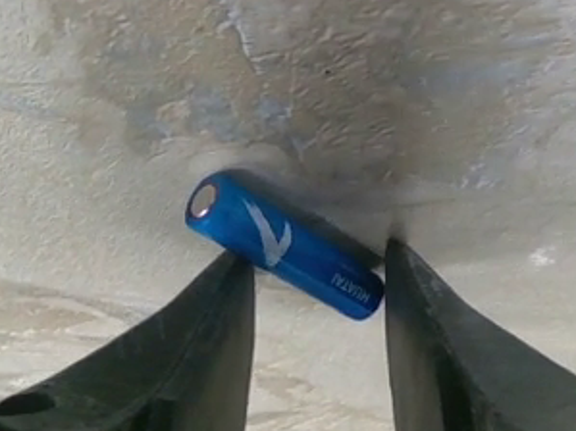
[request] Tell me the distance from the camera to the blue battery at x=284, y=247. Roughly is fine.
[reply] About 13cm.
[request] Depth check: which is nearer the camera, the spot at pixel x=484, y=353 or the spot at pixel x=0, y=258?
[reply] The spot at pixel x=484, y=353.
[request] Camera-to-spot at pixel x=340, y=60 range? Roughly is fine.
[reply] About 11cm.
[request] Are the camera and the spot at pixel x=361, y=149 separated by more than 7cm?
[reply] Yes.
[request] In this picture, how far from the camera is the spot at pixel x=139, y=356? Roughly is fine.
[reply] About 9cm.
[request] So how much further back is the spot at pixel x=565, y=233 than the spot at pixel x=469, y=133, then? Roughly is fine.
[reply] About 2cm.
